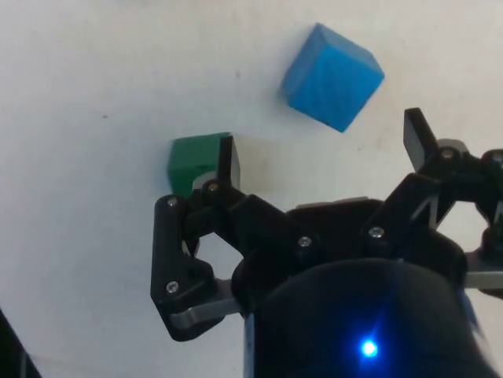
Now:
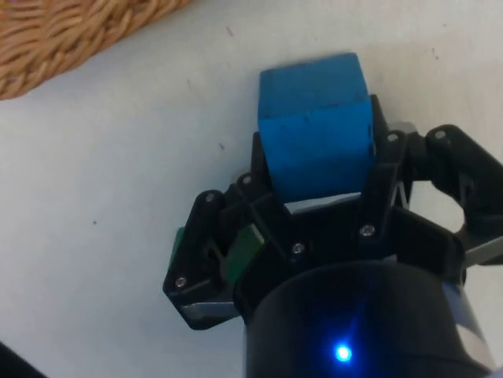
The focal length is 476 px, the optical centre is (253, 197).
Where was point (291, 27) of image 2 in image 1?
out of view
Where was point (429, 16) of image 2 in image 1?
[407, 16]
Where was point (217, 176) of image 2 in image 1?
[224, 99]
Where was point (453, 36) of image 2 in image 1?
[418, 35]
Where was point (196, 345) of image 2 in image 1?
[144, 260]
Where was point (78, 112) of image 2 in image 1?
[135, 13]
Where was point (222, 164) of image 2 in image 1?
[231, 89]
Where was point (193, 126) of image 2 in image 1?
[222, 51]
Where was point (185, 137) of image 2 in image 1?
[212, 59]
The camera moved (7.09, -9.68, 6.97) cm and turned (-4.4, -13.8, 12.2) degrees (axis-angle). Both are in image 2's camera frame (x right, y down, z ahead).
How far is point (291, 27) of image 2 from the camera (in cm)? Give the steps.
In image 1: out of view, so can't triangulate
Estimated depth ≈ 23.8 cm
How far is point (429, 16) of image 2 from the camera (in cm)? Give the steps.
In image 1: (407, 16)
Lens distortion: small
Corrected for the turn = (407, 16) rotated by (4.4, 13.8, -12.2) degrees = (500, -96)
Shift in y = -96 - 16 = -112 px
Pixels from centre = -96 - 197 = -293 px
Depth = (focal length * move down - pixels from centre * move ahead) / shift = (476 * (-9.68) - (-293) * 6.97) / (-112) = (-4607.68 - (-2042.21)) / (-112) = -2565.47 / (-112) = 22.9 cm
